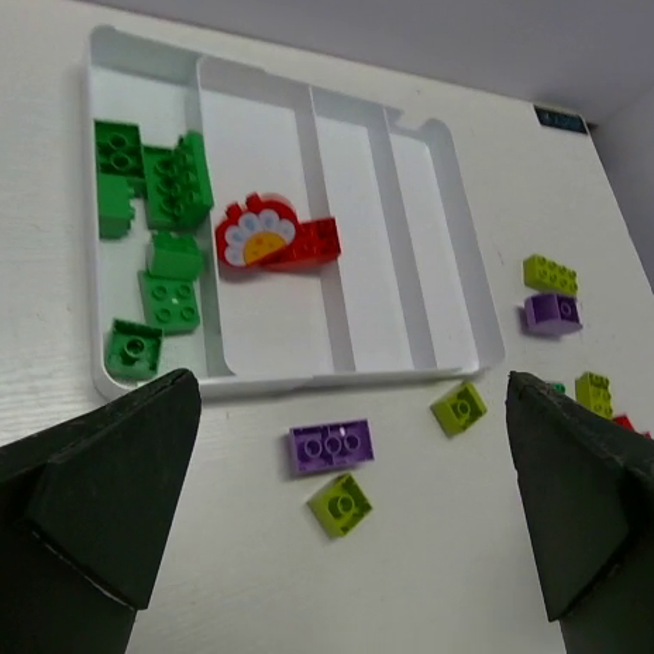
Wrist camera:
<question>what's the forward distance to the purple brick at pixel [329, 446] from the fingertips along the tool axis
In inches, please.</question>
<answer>Approximately 4.2 in.</answer>
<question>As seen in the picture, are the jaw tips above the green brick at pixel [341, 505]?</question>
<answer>Yes.</answer>
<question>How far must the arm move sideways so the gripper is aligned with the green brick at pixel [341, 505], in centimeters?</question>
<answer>Roughly 1.6 cm left for the green brick at pixel [341, 505].</answer>
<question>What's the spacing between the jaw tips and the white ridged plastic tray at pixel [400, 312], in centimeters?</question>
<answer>approx 35.2 cm</answer>
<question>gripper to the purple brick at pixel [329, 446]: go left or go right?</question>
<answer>From what I can see, left.</answer>
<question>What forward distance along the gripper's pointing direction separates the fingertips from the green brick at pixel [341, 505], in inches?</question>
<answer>Close to 2.7 in.</answer>
